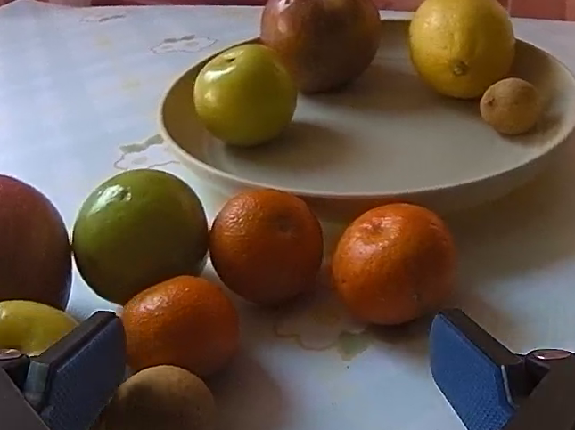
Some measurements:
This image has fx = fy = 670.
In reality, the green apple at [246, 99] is 45 millimetres wide.
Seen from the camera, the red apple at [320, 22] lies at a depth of 327 millimetres.
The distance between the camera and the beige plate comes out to 301 millimetres.
